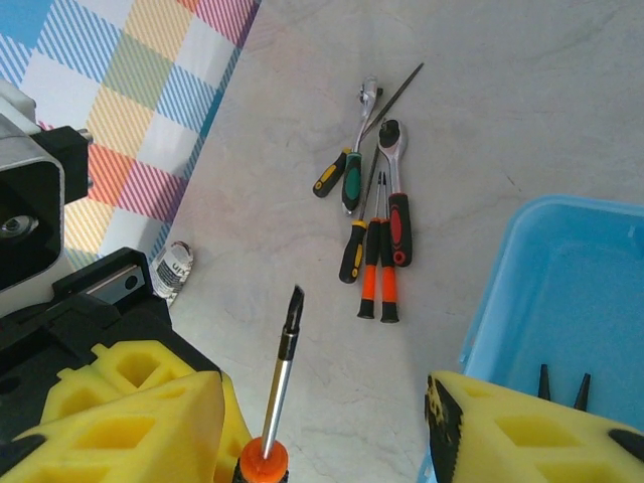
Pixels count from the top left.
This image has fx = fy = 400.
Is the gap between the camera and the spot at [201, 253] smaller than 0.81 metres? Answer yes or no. yes
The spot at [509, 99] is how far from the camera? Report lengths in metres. Its depth is about 0.326 metres.
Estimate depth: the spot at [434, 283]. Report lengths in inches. Its depth is about 13.0 inches.
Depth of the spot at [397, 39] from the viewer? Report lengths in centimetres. Around 42.9 centimetres.
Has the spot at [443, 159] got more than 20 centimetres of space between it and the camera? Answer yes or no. yes
